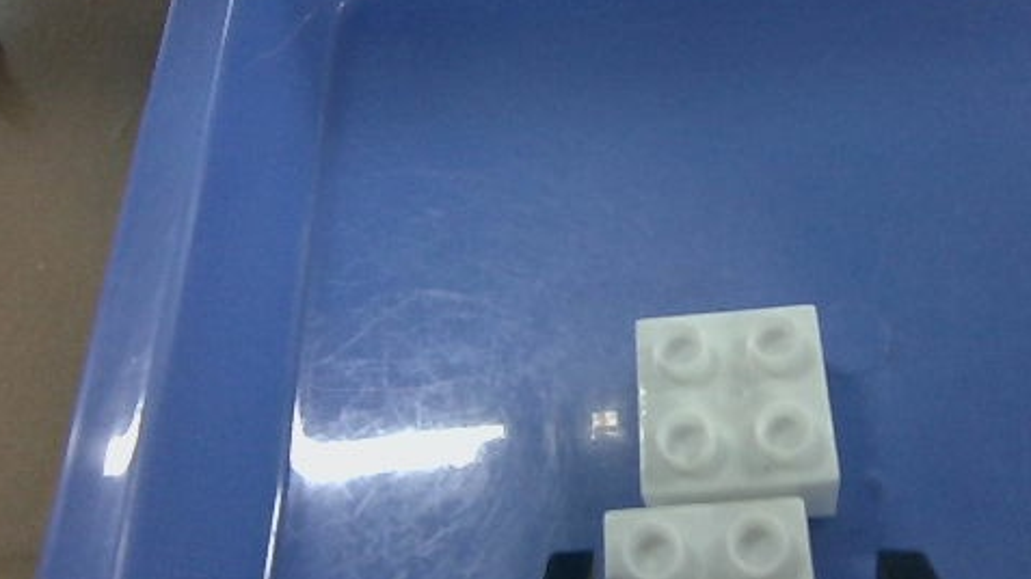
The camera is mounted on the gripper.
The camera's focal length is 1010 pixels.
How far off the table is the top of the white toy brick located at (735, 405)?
25 mm.
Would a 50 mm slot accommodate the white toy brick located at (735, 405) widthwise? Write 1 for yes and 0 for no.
1
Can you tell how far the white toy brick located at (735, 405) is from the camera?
168 mm.
